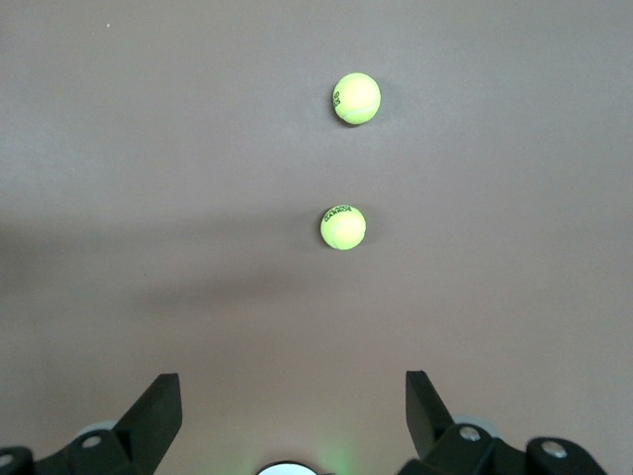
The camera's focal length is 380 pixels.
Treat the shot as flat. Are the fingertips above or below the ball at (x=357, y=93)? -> below
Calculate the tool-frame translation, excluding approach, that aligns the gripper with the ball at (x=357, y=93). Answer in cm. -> right: 7 cm; up: 22 cm
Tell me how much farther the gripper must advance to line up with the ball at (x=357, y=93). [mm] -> ~385 mm
